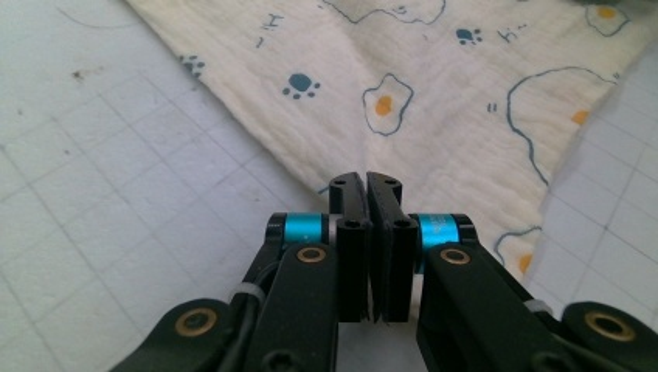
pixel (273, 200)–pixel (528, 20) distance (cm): 18.8
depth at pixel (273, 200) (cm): 12.6
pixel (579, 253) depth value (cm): 12.4
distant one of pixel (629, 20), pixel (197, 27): pixel (629, 20)
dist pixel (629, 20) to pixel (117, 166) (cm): 29.2
